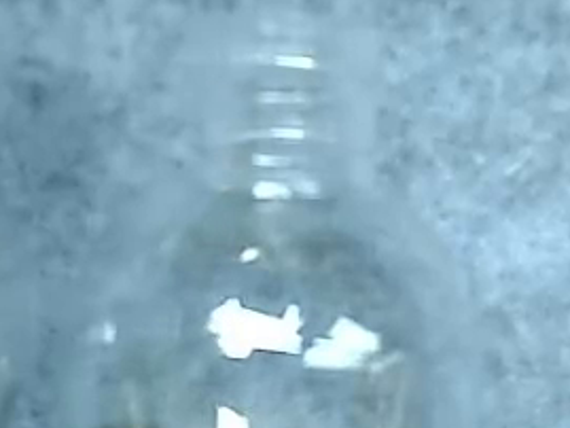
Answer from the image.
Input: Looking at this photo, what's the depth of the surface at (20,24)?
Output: 10.5 centimetres
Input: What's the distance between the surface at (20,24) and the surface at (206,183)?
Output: 2.6 centimetres
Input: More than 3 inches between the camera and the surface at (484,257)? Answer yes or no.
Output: yes
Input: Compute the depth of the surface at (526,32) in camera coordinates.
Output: 10.3 centimetres
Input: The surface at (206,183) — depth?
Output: 10.9 centimetres
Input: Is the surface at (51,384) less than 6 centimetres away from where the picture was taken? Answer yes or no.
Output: no
